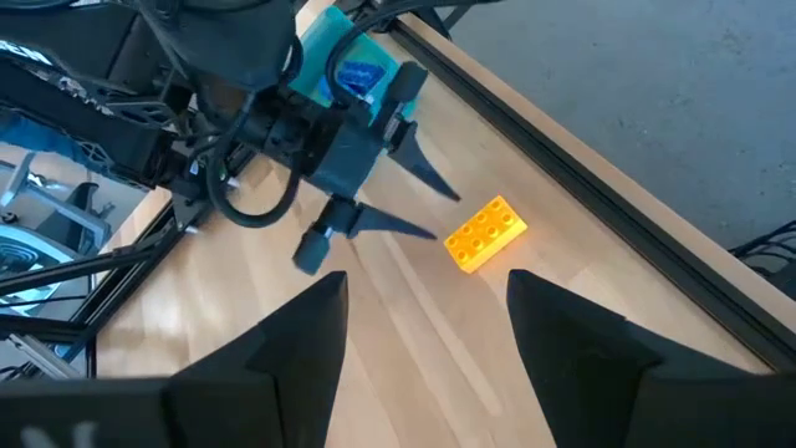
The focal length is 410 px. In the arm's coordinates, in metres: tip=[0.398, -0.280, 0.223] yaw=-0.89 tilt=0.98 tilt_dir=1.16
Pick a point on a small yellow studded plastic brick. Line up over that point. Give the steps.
Small yellow studded plastic brick: at (495, 225)
Where the gripper would land: (600, 375)
Gap right in the picture ≈ -0.054 m
Gap up in the picture ≈ 0.119 m
Picture right, in the arm's axes = (cos(yaw), sin(yaw)) = (cos(-0.89), sin(-0.89)) = (0.629, -0.777)
Picture up, in the arm's axes = (-sin(yaw), cos(yaw)) = (0.777, 0.629)
Move = gap right × picture right + gap up × picture up = -0.054 × (0.629, -0.777) + 0.119 × (0.777, 0.629) = (0.058, 0.117) m
New position = tip + move = (0.398, -0.280) + (0.058, 0.117) = (0.456, -0.163) m
Length of the move = √(0.058² + 0.117²) = 0.131 m
Lined up to begin with (within 0.02 m)? 0.131 ≥ 0.02, so no
